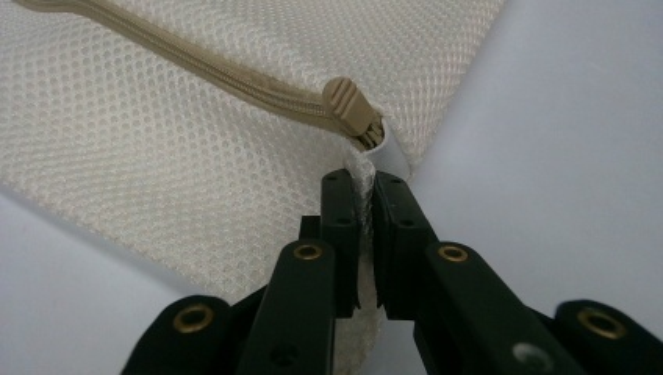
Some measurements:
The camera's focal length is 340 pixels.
What is the depth value of the spot at 526,114? In cm, please.
16.5 centimeters

I'd like to know how much farther the spot at 540,303 is than the spot at 319,266 from where the camera is. In cm, please.
6.7 centimeters

What's the depth of the spot at 354,136 in this frame? In cm, please.
10.5 centimeters

Please identify which of the spot at 566,61 and the spot at 60,105 is nearest the camera.
the spot at 60,105

Give an estimate of the distance between the spot at 526,114 and the spot at 319,266. In cm, please.
14.8 centimeters

Say whether the spot at 598,283 is located less than 32 centimeters from the camera that shot this.
yes

